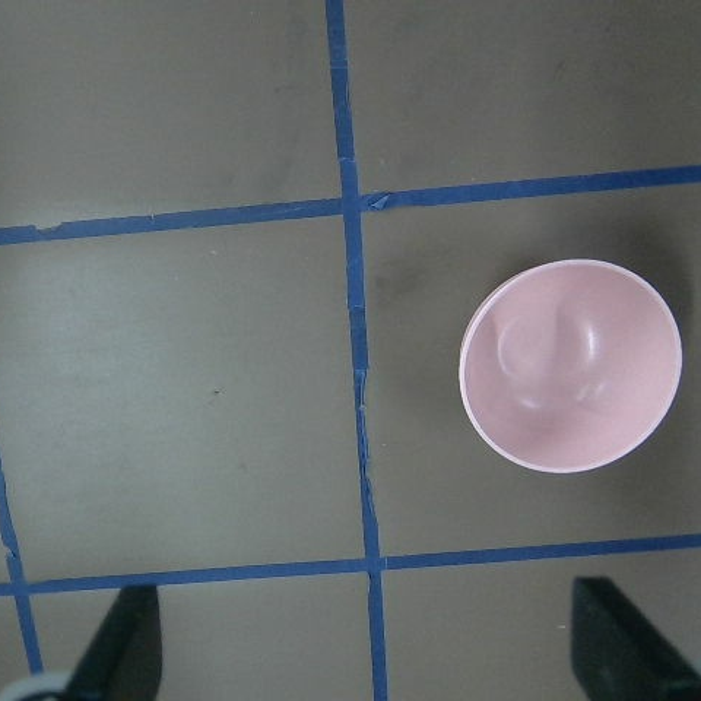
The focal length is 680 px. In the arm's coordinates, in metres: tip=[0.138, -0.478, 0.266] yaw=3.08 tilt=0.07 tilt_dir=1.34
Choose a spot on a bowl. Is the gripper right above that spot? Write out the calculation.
Bowl: at (571, 365)
Spot straight below the gripper: (338, 371)
Error right in the picture ≈ 0.141 m
Error up in the picture ≈ 0.002 m
Picture right, in the arm's axes = (cos(yaw), sin(yaw)) = (cos(3.08), sin(3.08)) = (-0.998, 0.062)
Picture up, in the arm's axes = (-sin(yaw), cos(yaw)) = (-0.062, -0.998)
Move = error right · picture right + error up · picture up = 0.141 · (-0.998, 0.062) + 0.002 · (-0.062, -0.998) = (-0.141, 0.007) m
New position = tip + move = (0.138, -0.478) + (-0.141, 0.007) = (-0.003, -0.471) m
Length of the move = √((-0.141)² + 0.007²) = 0.141 m
Lined up (within 0.02 m)? 0.141 ≥ 0.02, so no
